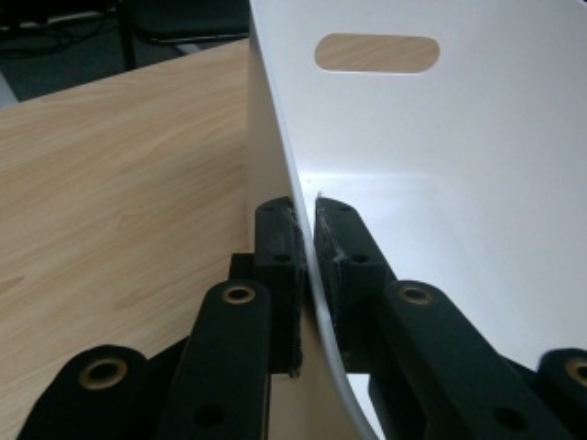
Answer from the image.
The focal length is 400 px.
pixel <446, 77> z-depth - 281 mm
pixel <279, 79> distance from lens - 265 mm
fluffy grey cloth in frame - no
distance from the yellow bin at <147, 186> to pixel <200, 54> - not in frame
